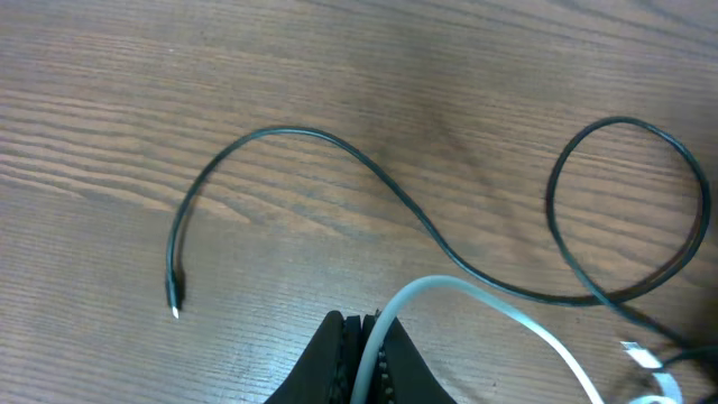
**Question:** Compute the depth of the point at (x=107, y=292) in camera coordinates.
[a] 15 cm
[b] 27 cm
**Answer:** b

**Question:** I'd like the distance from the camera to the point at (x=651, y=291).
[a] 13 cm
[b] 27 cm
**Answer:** b

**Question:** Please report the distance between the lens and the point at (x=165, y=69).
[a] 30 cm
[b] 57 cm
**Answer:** a

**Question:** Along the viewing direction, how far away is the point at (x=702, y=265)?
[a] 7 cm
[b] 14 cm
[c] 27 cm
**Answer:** c

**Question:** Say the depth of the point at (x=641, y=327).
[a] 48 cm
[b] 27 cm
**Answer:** b

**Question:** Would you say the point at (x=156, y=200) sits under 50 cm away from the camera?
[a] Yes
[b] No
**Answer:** a

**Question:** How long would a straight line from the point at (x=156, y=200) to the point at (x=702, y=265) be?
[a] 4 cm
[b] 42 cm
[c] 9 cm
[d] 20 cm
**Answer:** b

